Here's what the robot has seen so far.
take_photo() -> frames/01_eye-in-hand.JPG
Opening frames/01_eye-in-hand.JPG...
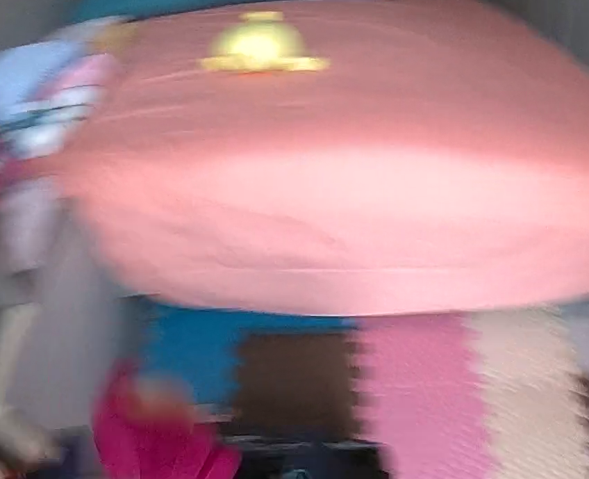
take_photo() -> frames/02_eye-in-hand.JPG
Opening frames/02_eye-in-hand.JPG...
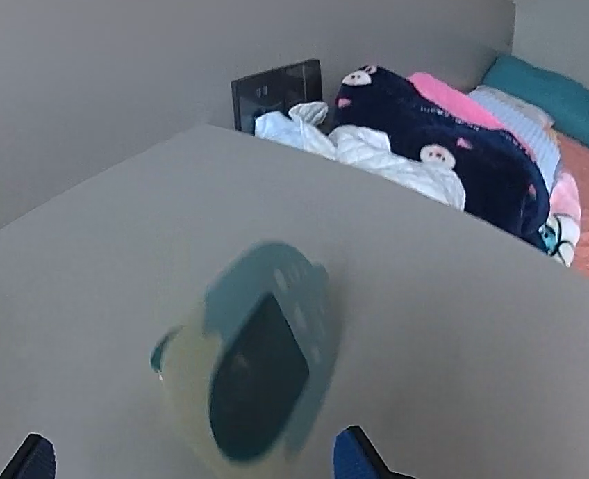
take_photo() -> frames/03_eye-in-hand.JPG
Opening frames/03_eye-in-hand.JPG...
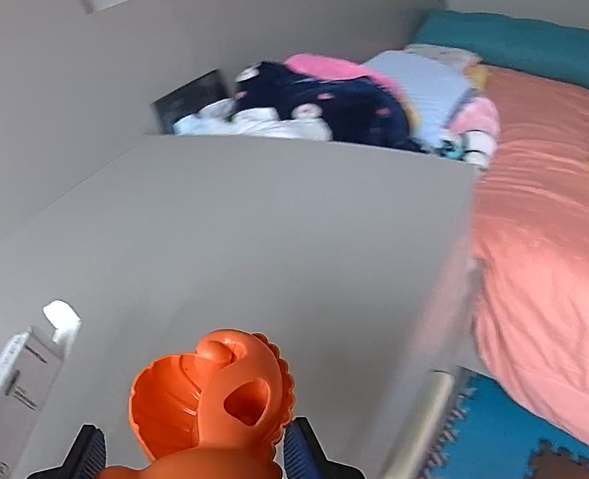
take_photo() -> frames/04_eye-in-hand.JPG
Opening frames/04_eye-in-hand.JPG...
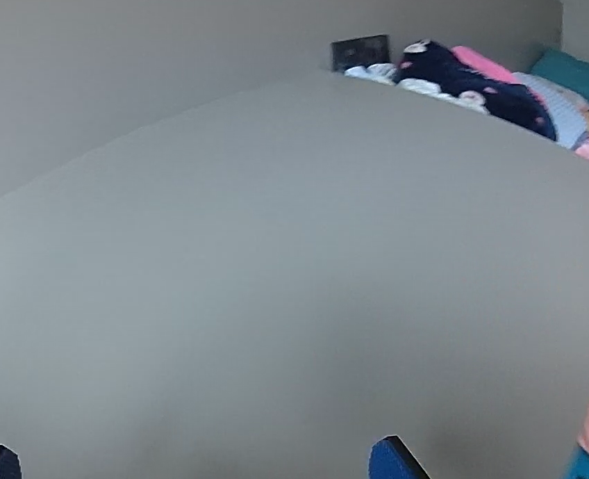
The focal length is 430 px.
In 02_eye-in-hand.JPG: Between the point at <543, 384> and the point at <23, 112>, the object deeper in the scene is the point at <23, 112>.
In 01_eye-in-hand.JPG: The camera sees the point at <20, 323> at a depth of 541mm.
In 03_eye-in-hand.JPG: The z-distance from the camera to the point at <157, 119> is 651mm.
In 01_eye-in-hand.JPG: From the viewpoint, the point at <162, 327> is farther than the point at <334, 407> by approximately 170mm.
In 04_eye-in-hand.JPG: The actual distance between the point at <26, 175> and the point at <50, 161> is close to 30mm.
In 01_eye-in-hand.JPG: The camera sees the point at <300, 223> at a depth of 803mm.
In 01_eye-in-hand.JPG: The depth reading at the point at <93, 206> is 764mm.
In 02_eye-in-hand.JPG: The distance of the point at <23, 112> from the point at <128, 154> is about 116mm.
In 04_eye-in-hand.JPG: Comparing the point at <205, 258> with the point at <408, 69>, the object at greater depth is the point at <408, 69>.
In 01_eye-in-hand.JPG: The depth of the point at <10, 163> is 713mm.
